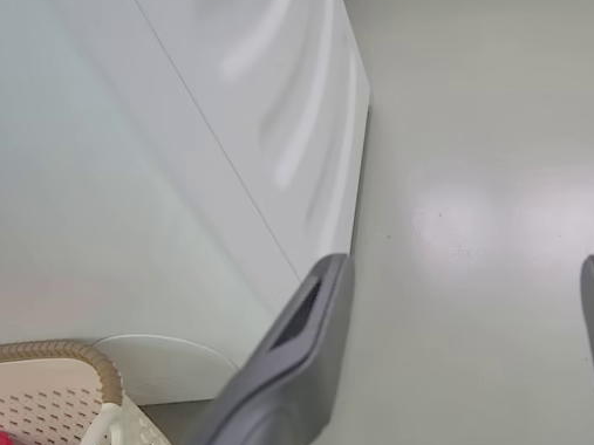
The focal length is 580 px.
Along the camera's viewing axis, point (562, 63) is 67 cm out.
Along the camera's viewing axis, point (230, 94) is 36 cm out.
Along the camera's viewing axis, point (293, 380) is 7 cm out.
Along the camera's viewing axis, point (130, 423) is 40 cm out.
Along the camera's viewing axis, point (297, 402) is 8 cm out.
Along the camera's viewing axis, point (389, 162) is 66 cm out.
